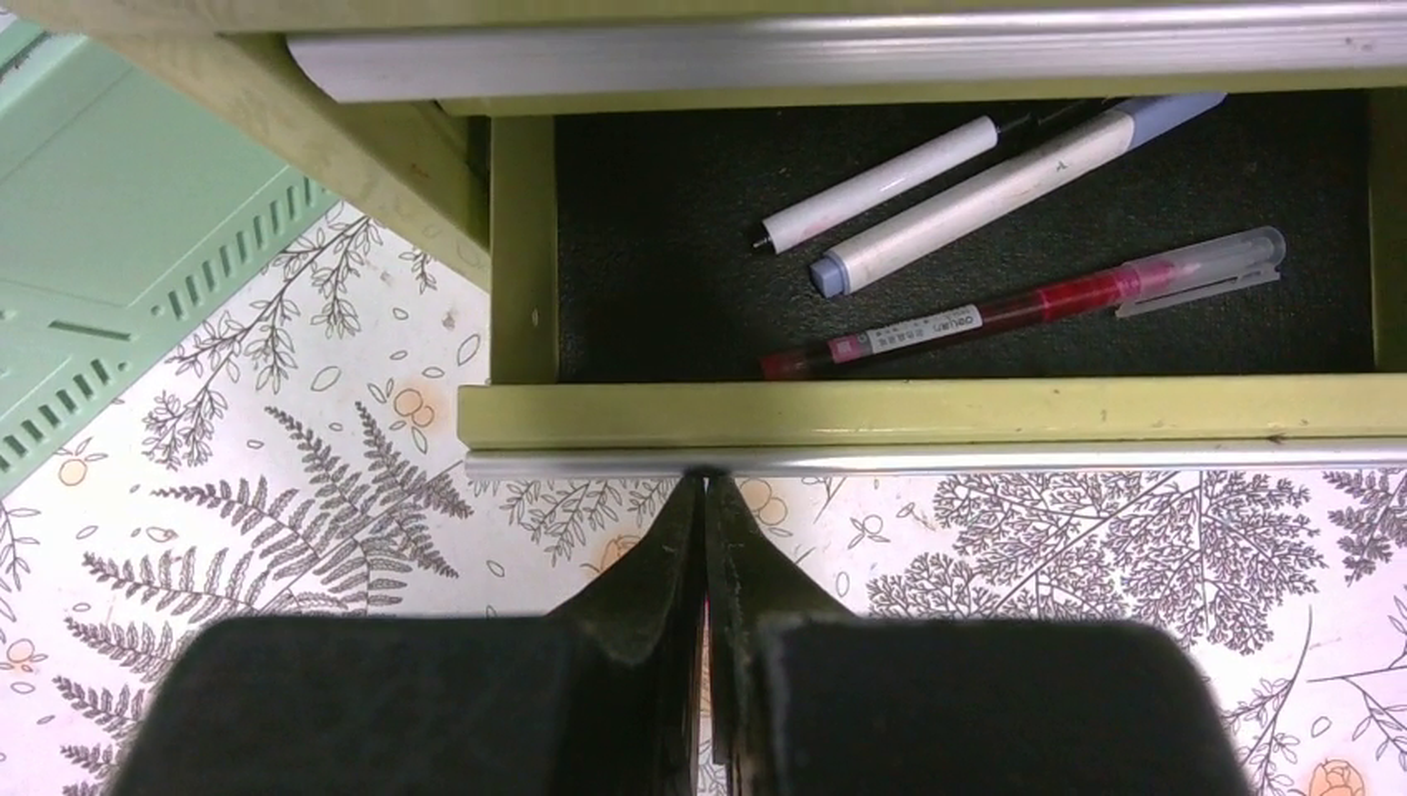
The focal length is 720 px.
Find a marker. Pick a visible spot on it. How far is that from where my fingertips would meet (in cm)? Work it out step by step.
Where the fingertips would meet: at (706, 494), depth ~ 14.9 cm
Marker: at (1228, 264), depth ~ 19.1 cm
Forward = object depth - fingertip depth = 19.1 - 14.9 = 4.2 cm
Right of the fingertips ~ 14.0 cm
Down from the fingertips ~ -5.6 cm
Straight-line distance = sqrt(forward**2 + right**2 + down**2) = sqrt(4.2**2 + 14.0**2 + (-5.6)**2) = 15.7 cm
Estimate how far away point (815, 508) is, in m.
0.22
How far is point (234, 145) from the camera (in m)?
0.18
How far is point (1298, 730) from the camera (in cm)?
21.1
